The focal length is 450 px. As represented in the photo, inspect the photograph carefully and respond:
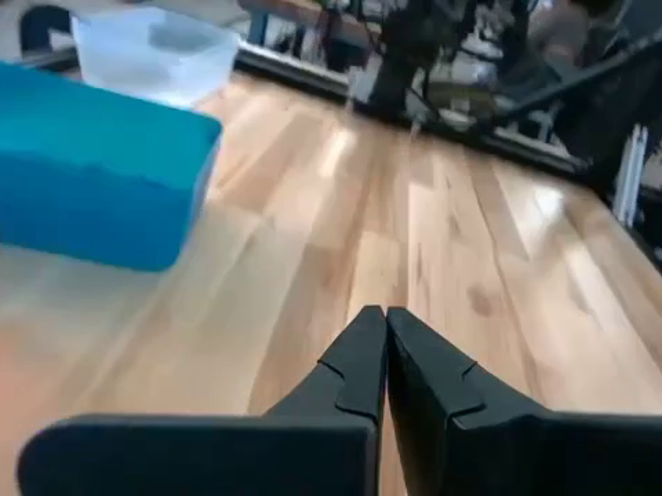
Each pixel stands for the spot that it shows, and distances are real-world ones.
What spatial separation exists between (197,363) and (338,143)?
15.04 inches

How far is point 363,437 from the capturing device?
1.34 inches

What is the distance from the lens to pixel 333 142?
1.853ft

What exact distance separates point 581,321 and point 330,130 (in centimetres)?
37.8

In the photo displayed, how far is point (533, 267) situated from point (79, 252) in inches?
15.42

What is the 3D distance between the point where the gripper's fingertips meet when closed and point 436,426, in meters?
0.043

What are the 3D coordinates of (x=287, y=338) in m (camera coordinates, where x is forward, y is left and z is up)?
(0.281, 0.027, -0.057)

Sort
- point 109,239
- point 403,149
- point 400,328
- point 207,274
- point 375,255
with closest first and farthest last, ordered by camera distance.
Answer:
point 400,328, point 109,239, point 207,274, point 375,255, point 403,149

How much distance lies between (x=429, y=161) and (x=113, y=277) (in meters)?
0.442

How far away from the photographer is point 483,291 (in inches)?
15.04

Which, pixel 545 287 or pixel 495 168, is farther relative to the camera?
pixel 495 168

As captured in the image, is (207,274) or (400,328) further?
(207,274)

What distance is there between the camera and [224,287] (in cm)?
30.2

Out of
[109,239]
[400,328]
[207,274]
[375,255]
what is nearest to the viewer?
[400,328]

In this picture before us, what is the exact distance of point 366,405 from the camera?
0.060m

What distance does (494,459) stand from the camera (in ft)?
0.157

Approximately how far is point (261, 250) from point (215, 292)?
0.204ft

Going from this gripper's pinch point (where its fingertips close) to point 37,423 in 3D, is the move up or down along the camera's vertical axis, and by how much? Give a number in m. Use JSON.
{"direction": "down", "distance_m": 0.058}

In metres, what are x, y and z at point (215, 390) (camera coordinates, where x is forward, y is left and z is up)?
(0.238, 0.061, -0.076)

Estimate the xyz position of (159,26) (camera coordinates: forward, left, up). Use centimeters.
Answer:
(62.1, 23.5, 30.4)

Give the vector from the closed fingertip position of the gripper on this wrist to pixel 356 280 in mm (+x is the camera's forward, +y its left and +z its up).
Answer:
(238, -6, -5)

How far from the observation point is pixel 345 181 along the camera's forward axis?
0.482 metres

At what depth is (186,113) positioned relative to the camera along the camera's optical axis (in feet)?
1.144

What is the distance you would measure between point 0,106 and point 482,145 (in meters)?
0.610

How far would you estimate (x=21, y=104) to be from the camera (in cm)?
34.2

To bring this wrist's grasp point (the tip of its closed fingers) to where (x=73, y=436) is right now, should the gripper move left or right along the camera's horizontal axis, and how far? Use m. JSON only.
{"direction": "left", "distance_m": 0.034}
